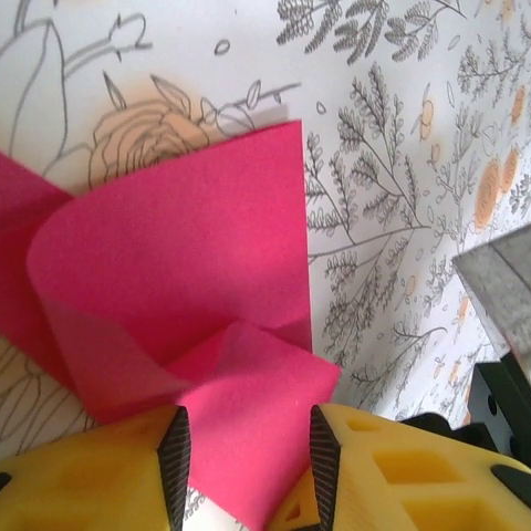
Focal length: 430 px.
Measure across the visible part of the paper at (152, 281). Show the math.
Physical span ≈ 6.3 cm
Endpoints: (76, 390), (258, 132)
Apparent span = √((258 − 76)² + (390 − 132)²) = 316 px
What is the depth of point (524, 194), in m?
0.31
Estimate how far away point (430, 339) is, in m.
0.22
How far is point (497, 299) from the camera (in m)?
0.09
